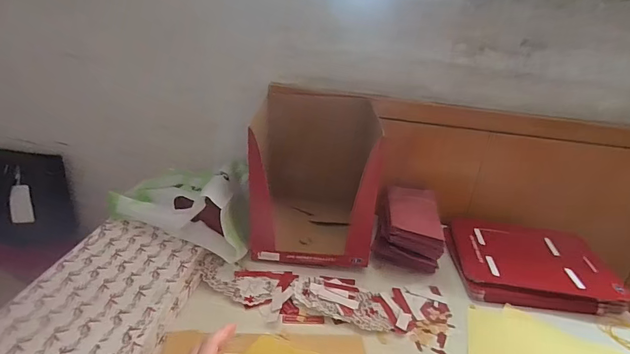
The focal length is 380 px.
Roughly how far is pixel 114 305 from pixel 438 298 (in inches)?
18.82

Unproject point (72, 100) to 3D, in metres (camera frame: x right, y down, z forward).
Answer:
(-0.573, -0.181, 0.892)

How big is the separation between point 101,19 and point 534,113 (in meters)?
1.014

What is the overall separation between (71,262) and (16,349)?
0.483 feet

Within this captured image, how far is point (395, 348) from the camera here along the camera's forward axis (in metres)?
0.520

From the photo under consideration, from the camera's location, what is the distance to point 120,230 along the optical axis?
2.060 feet

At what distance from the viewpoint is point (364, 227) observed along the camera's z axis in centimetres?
61.2

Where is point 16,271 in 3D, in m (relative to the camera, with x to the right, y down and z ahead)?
(-0.642, 0.204, 0.814)

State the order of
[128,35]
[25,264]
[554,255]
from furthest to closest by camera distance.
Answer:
[128,35] > [25,264] > [554,255]

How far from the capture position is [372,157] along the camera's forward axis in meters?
0.583

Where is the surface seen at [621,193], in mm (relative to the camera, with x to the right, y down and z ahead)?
(697, 37, 860)

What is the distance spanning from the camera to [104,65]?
2.974 feet

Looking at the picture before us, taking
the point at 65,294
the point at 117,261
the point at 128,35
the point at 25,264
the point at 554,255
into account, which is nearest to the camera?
the point at 65,294

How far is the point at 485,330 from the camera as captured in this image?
1.847ft

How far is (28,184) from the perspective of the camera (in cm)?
83.6

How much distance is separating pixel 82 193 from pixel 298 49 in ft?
2.077

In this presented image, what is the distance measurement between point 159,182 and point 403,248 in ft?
1.497

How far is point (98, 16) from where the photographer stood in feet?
2.876

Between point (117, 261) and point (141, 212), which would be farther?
point (141, 212)

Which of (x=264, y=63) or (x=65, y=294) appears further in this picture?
(x=264, y=63)

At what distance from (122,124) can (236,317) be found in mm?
627

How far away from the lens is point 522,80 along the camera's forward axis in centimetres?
81.2

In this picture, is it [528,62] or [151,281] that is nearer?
[151,281]
